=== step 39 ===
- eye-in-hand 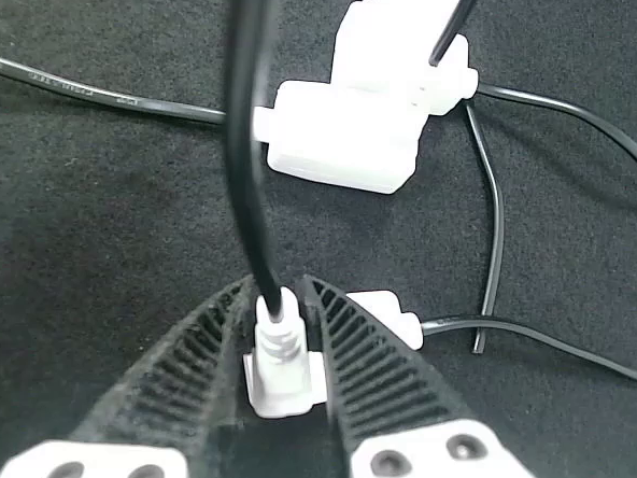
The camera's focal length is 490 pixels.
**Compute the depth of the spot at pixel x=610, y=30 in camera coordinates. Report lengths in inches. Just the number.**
9.1

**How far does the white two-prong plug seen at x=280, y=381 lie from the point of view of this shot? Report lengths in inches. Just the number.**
4.8

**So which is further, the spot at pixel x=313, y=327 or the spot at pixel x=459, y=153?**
spot at pixel x=459, y=153

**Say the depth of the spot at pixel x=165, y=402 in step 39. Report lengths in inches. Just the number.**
3.4

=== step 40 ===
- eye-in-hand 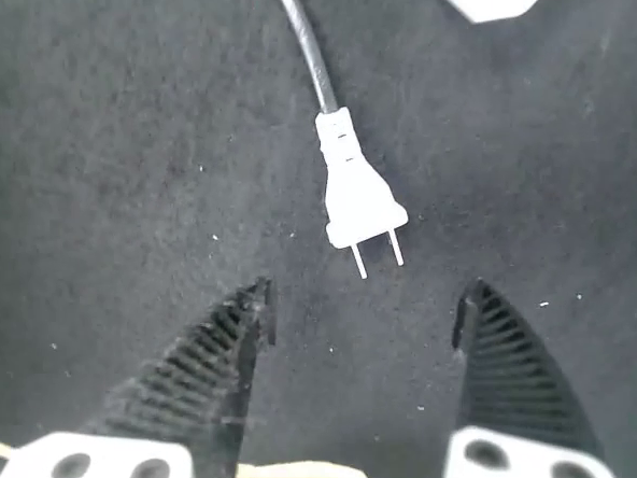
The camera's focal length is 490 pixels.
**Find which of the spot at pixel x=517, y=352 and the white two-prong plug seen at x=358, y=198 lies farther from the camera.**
white two-prong plug seen at x=358, y=198

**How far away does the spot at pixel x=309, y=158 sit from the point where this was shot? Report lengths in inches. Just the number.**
6.0

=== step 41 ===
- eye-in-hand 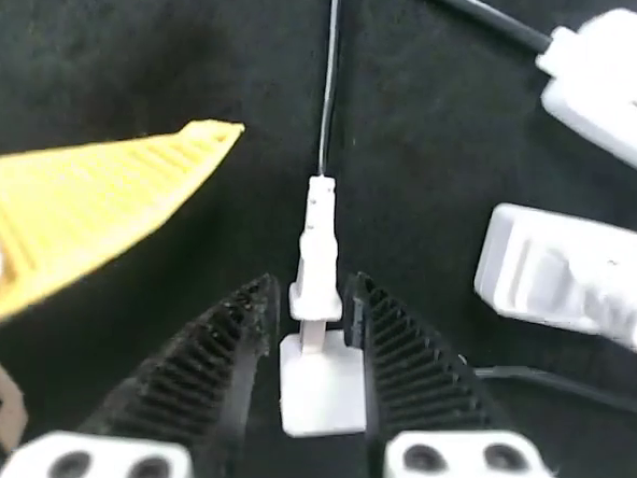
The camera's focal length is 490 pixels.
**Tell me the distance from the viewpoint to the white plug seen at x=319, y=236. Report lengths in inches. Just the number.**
5.2

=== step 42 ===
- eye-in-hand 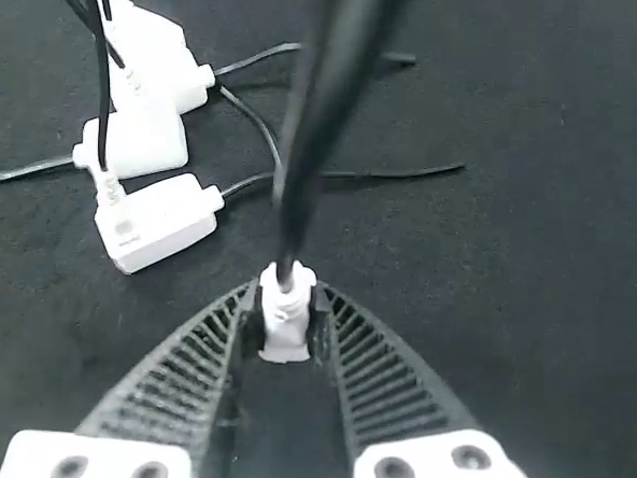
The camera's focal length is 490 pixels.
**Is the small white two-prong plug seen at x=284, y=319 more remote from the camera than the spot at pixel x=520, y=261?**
no

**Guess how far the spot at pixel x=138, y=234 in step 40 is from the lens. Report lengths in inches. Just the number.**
6.4

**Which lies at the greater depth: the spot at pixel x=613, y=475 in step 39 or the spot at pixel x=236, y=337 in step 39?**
spot at pixel x=613, y=475 in step 39

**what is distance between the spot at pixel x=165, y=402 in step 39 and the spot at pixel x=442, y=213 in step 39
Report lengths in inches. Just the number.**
5.0

